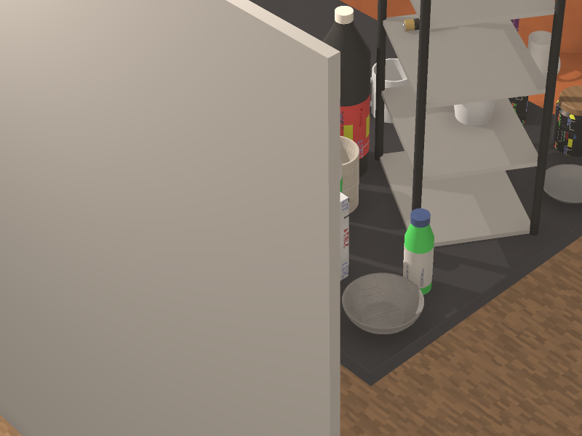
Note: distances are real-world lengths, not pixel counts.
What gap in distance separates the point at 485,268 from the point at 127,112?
620 millimetres

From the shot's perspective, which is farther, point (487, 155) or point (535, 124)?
point (535, 124)

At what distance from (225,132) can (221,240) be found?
0.207m

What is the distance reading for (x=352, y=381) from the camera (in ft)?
10.661

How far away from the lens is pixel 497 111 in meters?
2.323

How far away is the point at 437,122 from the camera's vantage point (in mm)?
2303

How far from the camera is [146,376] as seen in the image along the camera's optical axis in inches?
97.16

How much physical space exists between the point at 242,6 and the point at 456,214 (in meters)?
0.734

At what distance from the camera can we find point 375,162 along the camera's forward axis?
246.5 cm

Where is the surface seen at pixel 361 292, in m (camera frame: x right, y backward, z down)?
(0.109, -2.183, 0.115)

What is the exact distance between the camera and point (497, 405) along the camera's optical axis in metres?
3.185

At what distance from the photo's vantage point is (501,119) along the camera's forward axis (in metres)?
2.305

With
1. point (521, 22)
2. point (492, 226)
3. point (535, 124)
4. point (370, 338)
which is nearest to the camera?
point (370, 338)

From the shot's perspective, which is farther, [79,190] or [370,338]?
[79,190]

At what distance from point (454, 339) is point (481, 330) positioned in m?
0.075

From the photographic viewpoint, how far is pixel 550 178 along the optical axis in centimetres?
240.4

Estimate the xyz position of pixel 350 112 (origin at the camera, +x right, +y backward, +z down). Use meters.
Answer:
(0.098, -2.336, -0.174)
